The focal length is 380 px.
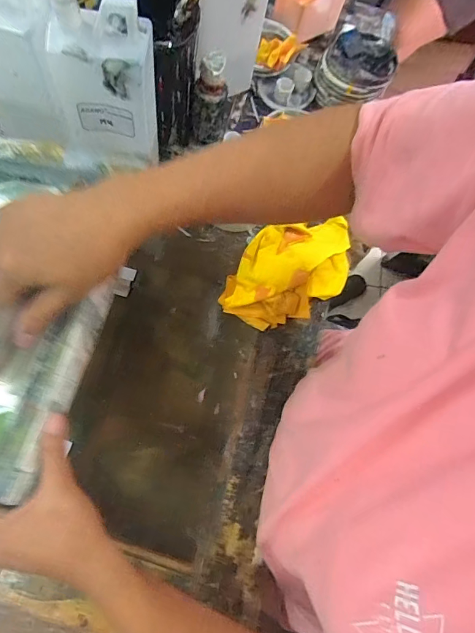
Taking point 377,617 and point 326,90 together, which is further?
point 326,90

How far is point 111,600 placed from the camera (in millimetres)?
267

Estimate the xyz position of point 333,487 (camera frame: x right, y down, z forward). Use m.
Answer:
(0.066, 0.127, 0.283)

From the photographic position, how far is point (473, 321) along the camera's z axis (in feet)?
0.766

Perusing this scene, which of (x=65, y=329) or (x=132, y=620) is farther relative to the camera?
(x=65, y=329)

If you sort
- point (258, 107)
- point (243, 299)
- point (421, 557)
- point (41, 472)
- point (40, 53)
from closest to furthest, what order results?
point (421, 557) < point (41, 472) < point (40, 53) < point (243, 299) < point (258, 107)

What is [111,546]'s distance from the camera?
290 millimetres

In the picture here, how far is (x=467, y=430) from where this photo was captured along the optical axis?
8.61 inches

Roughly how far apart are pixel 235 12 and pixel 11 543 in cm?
60.9

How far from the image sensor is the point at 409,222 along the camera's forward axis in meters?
0.303

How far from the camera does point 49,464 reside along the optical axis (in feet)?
0.979

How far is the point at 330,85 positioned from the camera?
619mm

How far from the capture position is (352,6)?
0.734m

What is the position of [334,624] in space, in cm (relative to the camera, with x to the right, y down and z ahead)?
(6.1, 20.3, 24.7)

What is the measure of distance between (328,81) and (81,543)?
670 mm

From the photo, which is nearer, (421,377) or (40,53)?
(421,377)

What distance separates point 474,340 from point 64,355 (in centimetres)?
29.7

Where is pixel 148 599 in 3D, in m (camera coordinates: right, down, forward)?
(-0.073, 0.225, 0.279)

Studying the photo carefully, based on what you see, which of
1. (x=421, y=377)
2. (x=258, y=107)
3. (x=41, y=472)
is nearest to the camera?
(x=421, y=377)

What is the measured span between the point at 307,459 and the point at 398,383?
0.375 feet

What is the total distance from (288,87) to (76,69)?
355 mm

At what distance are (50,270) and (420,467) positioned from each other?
0.275 meters

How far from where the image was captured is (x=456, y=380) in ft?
0.750
